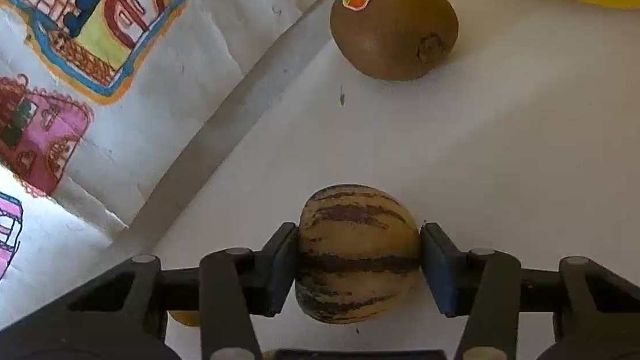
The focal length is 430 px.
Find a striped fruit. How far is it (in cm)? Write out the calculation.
Pixel: (359, 239)
Opposite edges: (299, 254), (419, 254)
Size in the image = 419 − 299 = 120 px
Actual size ≈ 3.7 cm
Depth = focal length × actual size / size in the image = 430 × 3.7 / 120 = 13.3 cm
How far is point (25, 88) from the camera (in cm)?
13.8
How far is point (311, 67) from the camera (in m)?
0.24
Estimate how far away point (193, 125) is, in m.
0.21
